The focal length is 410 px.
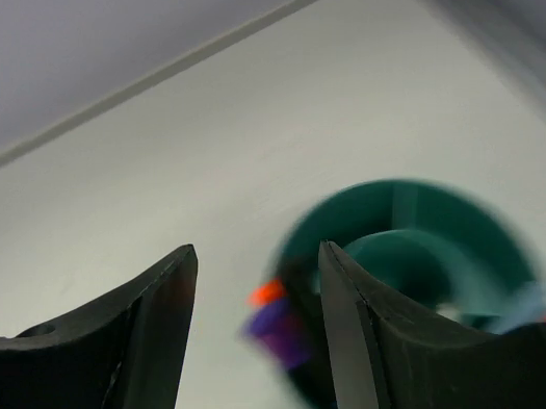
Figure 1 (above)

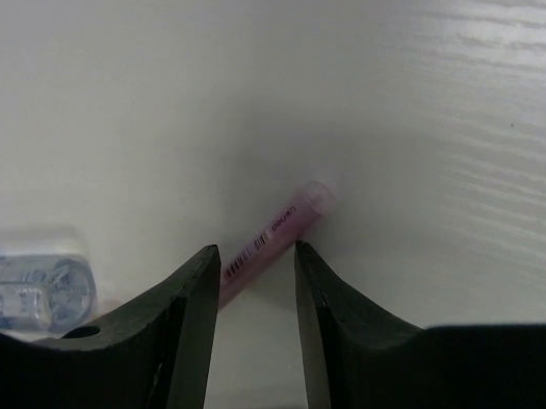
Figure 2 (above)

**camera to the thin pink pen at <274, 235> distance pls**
That's 5.9 inches.

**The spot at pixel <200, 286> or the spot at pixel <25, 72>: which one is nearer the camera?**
The spot at pixel <200, 286> is the nearer one.

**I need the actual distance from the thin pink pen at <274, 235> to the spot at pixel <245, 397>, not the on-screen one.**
approx 2.9 inches

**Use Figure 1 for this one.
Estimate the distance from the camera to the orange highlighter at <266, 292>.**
8.6 inches or so.

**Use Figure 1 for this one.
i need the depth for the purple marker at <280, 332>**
The depth is 8.0 inches.

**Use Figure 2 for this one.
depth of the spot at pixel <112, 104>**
Approximately 6.4 inches.

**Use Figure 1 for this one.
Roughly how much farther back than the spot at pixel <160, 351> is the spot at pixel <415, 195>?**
By about 5.7 inches.

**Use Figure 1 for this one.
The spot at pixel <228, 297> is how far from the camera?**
It's roughly 13.4 inches from the lens.

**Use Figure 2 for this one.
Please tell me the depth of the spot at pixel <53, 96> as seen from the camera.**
The spot at pixel <53, 96> sits about 6.8 inches away.

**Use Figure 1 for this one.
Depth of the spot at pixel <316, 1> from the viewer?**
The spot at pixel <316, 1> sits about 18.4 inches away.

